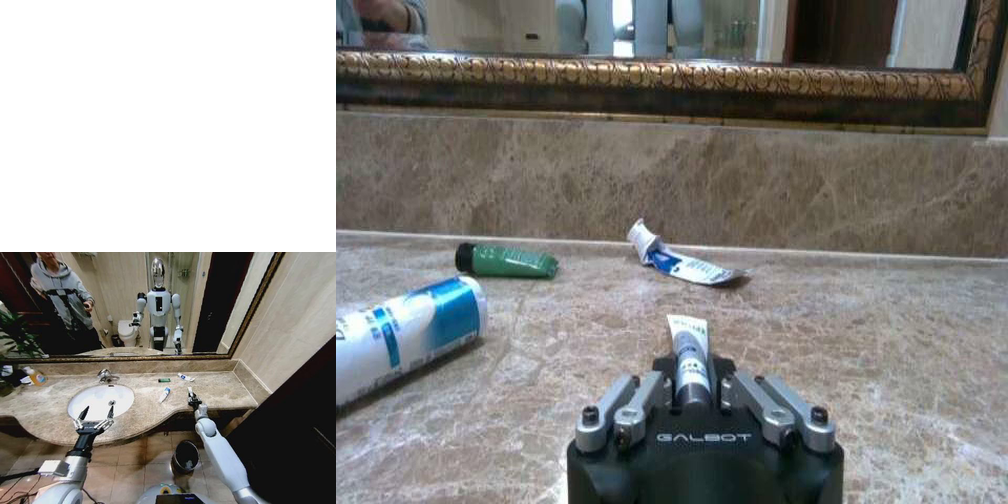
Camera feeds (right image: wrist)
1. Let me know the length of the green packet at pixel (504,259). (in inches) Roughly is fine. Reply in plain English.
Approximately 4 inches.
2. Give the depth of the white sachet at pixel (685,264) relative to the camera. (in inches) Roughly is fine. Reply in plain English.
16 inches.
